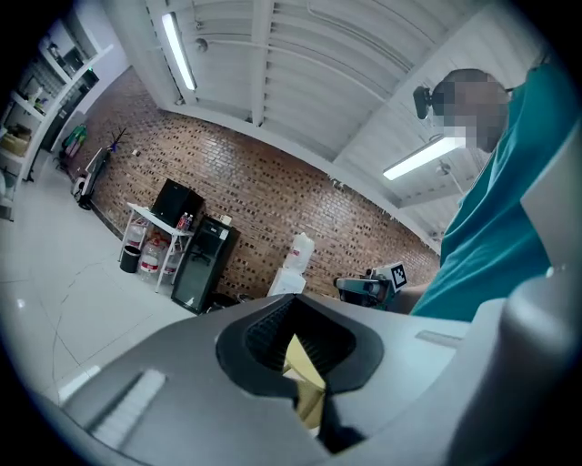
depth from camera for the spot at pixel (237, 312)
The spot at pixel (237, 312) sits about 7.7 centimeters away.
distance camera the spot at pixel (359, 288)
25.0 centimeters.
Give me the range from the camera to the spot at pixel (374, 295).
It's roughly 25.7 centimeters from the lens.
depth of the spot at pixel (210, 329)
It's about 5.6 centimeters away.
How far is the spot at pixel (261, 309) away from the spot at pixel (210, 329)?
Estimated: 3.5 centimeters.
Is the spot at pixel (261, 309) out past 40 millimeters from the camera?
Yep
